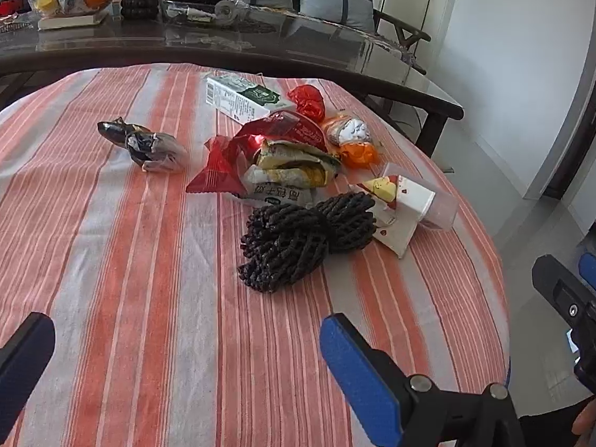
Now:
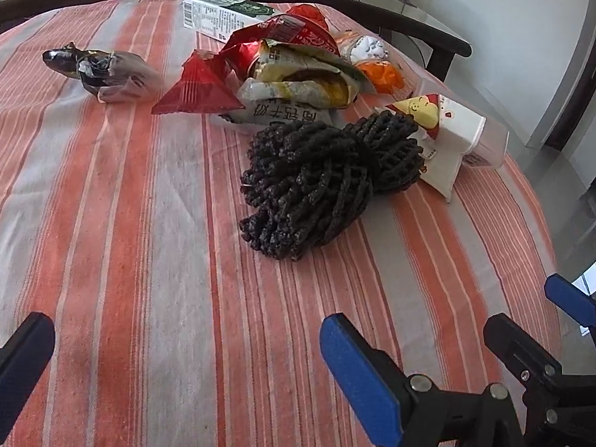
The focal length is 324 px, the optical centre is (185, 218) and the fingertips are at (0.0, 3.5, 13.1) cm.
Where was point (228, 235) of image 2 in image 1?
[230, 275]
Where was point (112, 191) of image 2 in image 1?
[153, 240]
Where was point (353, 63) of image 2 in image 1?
[339, 144]
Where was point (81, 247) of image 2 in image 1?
[133, 276]
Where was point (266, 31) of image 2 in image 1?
[269, 125]
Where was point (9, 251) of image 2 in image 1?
[80, 274]
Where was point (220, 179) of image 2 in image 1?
[227, 237]
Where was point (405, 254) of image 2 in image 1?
[356, 294]
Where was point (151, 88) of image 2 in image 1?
[180, 163]
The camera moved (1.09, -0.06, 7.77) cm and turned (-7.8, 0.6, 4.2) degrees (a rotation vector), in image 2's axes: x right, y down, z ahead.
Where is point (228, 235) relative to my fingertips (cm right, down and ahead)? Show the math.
In image 1: (230, 275)
Lens distortion: small
With the camera's turn undone = (230, 275) rotated by (7.8, -0.6, -4.2) degrees = (228, 227)
Parallax in y = 227 - 235 = -8 px, too small to triangulate
Estimated depth ~ 14.6 cm
Right of the camera = (x - centre x) * depth / focal length = (228 - 185) * 14.6 / 324 = 1.9 cm
Down from the camera = (y - centre y) * depth / focal length = (235 - 218) * 14.6 / 324 = 0.8 cm
From the fingertips = (right, down, depth) - fingertips = (1.9, 0.8, 14.6) - (0.0, 3.5, 13.1) = (1.9, -2.7, 1.5) cm
Between the fingers? no
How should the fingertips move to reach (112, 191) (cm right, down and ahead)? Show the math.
In image 1: (153, 240)
Lens distortion: small
With the camera's turn undone = (153, 240) rotated by (7.8, -0.6, -4.2) degrees = (150, 198)
Parallax in x = 150 - 112 = 38 px
Pixels from centre = 150 - 185 = -35 px
Depth = (focal length * move right - pixels from centre * move ahead) / parallax = (324 * 1.09 - (-35) * 7.77) / 38 = (353.16 - (-271.95)) / 38 = 625.11 / 38 = 16.5 cm
Right of the camera = (x - centre x) * depth / focal length = (112 - 185) * 16.5 / 324 = -3.7 cm
Down from the camera = (y - centre y) * depth / focal length = (191 - 218) * 16.5 / 324 = -1.4 cm
From the fingertips = (right, down, depth) - fingertips = (-3.7, -1.4, 16.5) - (0.0, 3.5, 13.1) = (-3.7, -4.9, 3.4) cm
Between the fingers? no
